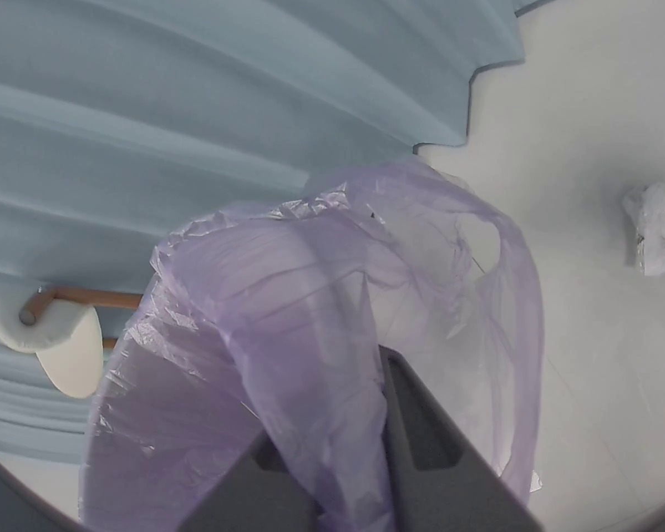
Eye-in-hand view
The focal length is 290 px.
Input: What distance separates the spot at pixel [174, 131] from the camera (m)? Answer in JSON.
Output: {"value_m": 0.330}
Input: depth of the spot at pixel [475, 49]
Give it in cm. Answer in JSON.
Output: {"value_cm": 41.5}
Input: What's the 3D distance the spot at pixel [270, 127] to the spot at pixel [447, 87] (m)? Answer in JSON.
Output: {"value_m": 0.343}
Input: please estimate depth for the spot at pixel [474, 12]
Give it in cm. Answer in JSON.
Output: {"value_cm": 33.2}
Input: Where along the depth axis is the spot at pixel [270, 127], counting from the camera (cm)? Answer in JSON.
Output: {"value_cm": 39.9}
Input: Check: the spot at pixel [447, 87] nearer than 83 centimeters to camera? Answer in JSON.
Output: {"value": true}
